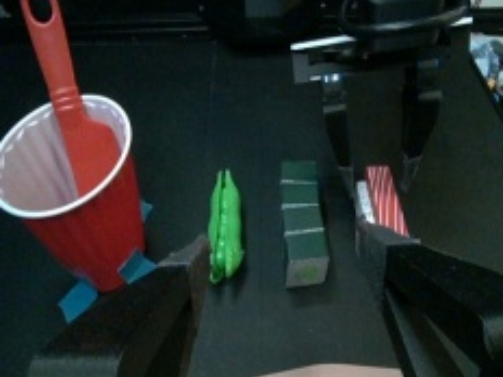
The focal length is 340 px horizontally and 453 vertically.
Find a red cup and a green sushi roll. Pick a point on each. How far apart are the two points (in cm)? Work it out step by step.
Red cup: at (66, 170), depth: about 32.2 cm
Green sushi roll: at (226, 230), depth: about 34.6 cm
Difference in the image plane: about 15.7 cm
Depth difference = 34.6 - 32.2 = 2.4 cm
Total distance = sqrt(difference in the image plane^2 + depth difference^2) = sqrt(15.7^2 + 2.4^2) = 15.9 cm
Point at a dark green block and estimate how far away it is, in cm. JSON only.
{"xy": [302, 222], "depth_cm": 33.7}
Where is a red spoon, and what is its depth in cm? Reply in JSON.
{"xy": [53, 48], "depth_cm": 28.2}
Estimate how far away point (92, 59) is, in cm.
53.5
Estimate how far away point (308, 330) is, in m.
0.319
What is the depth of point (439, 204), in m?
0.398
